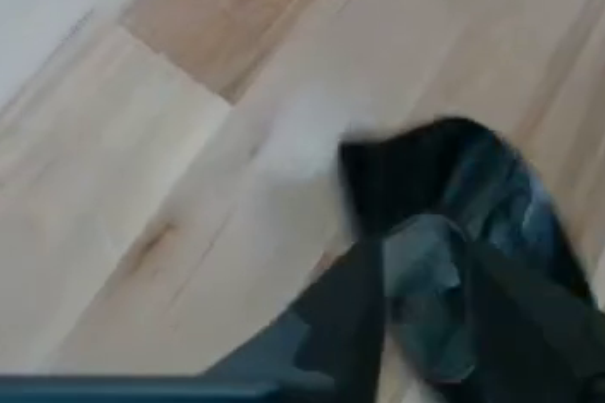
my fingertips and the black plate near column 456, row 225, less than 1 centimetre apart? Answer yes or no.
No
